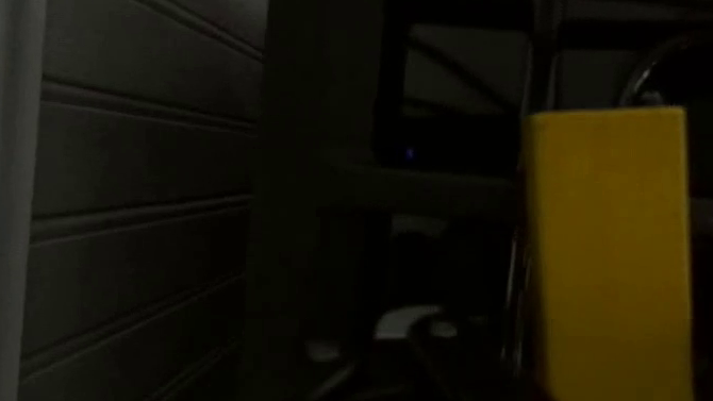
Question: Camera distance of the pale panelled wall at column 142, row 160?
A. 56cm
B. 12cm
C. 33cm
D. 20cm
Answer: C

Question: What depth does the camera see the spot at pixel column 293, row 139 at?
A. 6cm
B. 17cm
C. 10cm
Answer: B

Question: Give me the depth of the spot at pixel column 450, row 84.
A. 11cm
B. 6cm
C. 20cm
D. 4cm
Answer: C

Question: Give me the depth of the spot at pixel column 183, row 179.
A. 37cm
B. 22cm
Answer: A

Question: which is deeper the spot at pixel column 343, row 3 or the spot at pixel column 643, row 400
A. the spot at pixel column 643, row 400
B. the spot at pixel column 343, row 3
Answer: B

